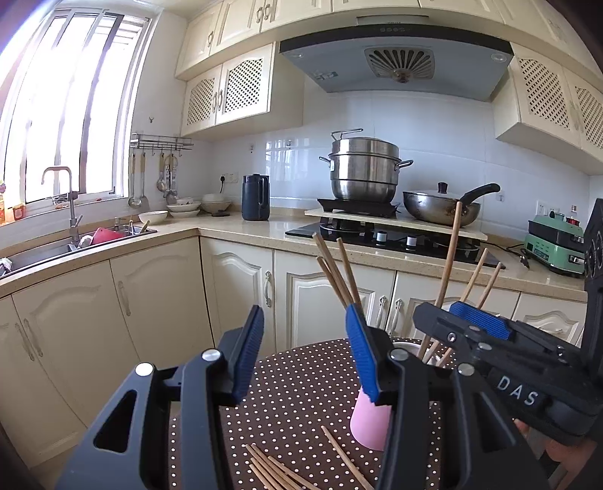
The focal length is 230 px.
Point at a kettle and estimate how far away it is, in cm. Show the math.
Location: (256, 186)
Endpoints: (242, 197), (269, 197)
Span in pixels = 269 - 242 = 27 px
Actual span ≈ 13.4 cm
Depth = focal length · actual span / span in pixels = 230 · 13.4 / 27 = 114.1 cm
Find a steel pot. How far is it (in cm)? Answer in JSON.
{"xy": [358, 177], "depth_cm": 79.0}
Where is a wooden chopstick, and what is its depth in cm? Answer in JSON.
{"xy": [451, 256], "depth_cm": 15.1}
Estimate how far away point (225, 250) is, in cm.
89.6
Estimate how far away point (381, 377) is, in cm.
6.8
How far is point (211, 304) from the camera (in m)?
1.039
